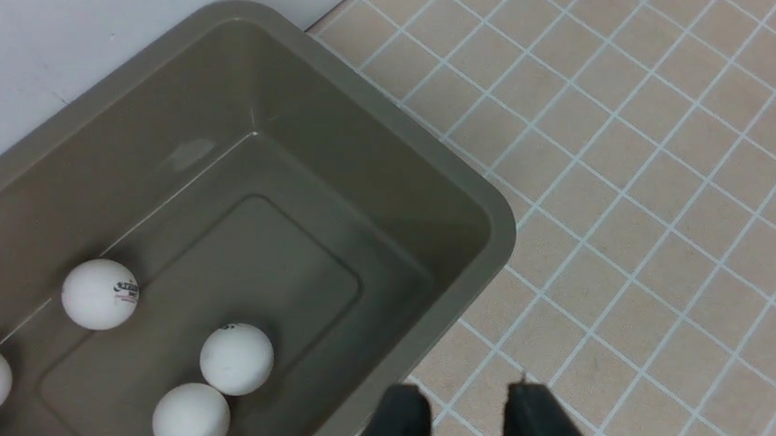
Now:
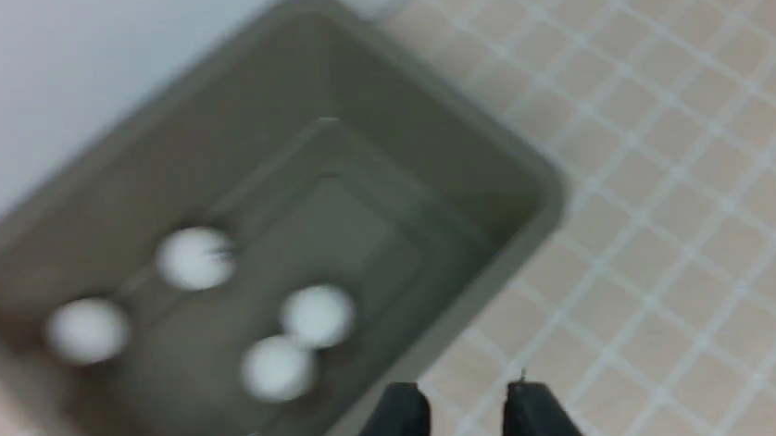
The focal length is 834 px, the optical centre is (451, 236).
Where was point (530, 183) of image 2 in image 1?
[470, 216]
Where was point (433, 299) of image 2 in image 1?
[364, 333]
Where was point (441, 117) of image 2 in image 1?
[373, 140]
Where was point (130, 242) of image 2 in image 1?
[20, 280]
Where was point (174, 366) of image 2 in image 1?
[75, 414]
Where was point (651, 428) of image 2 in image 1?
out of view
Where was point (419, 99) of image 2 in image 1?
[348, 120]
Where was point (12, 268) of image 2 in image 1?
out of view
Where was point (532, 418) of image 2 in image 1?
on the gripper
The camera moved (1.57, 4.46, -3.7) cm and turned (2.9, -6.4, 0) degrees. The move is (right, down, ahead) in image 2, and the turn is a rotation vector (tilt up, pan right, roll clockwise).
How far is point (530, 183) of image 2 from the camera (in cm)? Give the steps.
Match in image 1: (470, 216)
Lens distortion: small
Corrected for the turn = (470, 216) rotated by (-2.9, 6.4, 0) degrees = (564, 258)
Shift in y = 258 − 183 = 75 px
Pixels from centre = 258 − 236 = 22 px
Depth = (focal length × move down − pixels from centre × move ahead) ÷ shift = (834 × 4.46 − 22 × (-3.7)) ÷ 75 = (3719.64 − (-81.4)) ÷ 75 = 3801.04 ÷ 75 = 50.7 cm
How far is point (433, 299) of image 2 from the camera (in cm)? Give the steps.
Match in image 1: (364, 333)
Lens distortion: small
Corrected for the turn = (364, 333) rotated by (-2.9, 6.4, 0) degrees = (457, 375)
Shift in y = 375 − 299 = 76 px
Pixels from centre = 375 − 236 = 139 px
Depth = (focal length × move down − pixels from centre × move ahead) ÷ shift = (834 × 4.46 − 139 × (-3.7)) ÷ 76 = (3719.64 − (-514.3)) ÷ 76 = 4233.94 ÷ 76 = 55.7 cm
